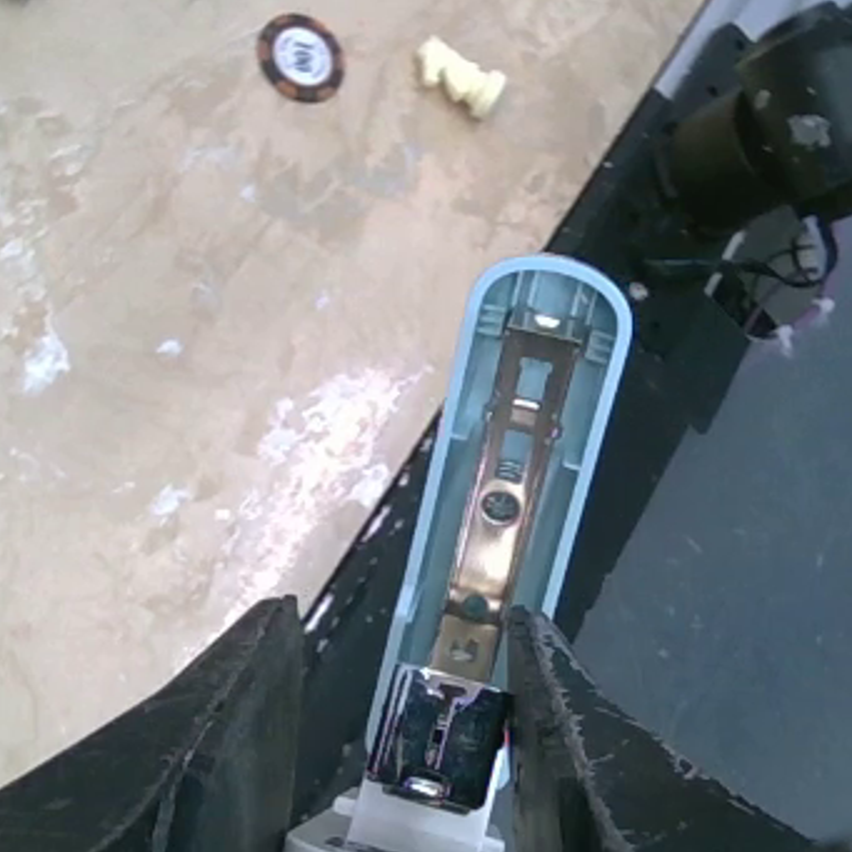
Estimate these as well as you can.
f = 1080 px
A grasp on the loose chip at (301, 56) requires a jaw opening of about 3.8 cm.
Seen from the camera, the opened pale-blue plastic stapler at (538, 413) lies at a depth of 18.8 cm.
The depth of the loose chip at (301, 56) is 46.9 cm.
